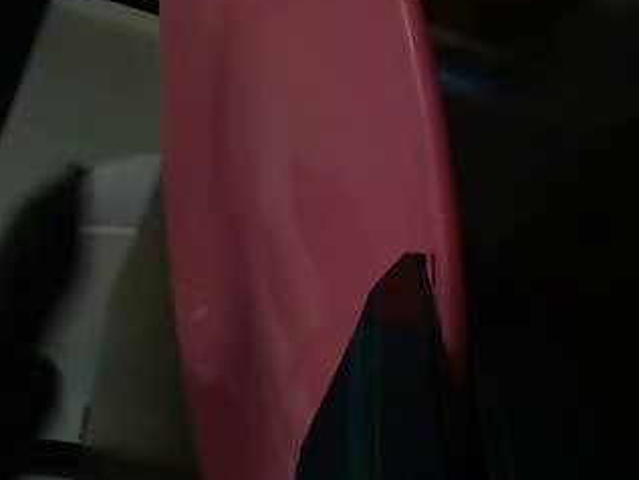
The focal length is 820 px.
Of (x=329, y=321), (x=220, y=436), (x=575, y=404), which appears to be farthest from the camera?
(x=220, y=436)

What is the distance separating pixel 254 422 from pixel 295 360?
0.04 metres

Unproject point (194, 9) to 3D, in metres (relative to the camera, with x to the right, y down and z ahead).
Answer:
(-0.034, -0.062, 0.214)

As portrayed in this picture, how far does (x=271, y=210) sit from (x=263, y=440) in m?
0.06

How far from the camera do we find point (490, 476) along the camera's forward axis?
7.0cm

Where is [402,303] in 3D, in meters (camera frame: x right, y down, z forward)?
(0.008, 0.006, 0.083)

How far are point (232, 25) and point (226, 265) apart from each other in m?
0.07

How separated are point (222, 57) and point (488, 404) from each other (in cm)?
14.8

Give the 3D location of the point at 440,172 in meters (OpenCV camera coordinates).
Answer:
(0.013, -0.007, 0.084)

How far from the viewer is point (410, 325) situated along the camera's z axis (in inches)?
3.17

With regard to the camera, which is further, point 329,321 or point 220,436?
point 220,436

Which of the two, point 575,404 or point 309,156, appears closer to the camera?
point 575,404

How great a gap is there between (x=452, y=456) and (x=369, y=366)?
1.1 cm

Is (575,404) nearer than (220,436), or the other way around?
(575,404)

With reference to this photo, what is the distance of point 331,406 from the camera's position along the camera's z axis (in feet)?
0.25

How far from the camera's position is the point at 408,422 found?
72 millimetres

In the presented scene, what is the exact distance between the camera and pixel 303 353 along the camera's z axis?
0.573ft

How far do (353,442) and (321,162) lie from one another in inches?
3.58

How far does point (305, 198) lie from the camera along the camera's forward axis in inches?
6.56

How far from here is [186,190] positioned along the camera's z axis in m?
0.24

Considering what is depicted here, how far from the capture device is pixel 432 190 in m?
0.09

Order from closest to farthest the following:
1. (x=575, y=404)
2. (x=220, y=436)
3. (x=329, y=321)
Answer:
(x=575, y=404) < (x=329, y=321) < (x=220, y=436)

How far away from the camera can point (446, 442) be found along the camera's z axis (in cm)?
7.2
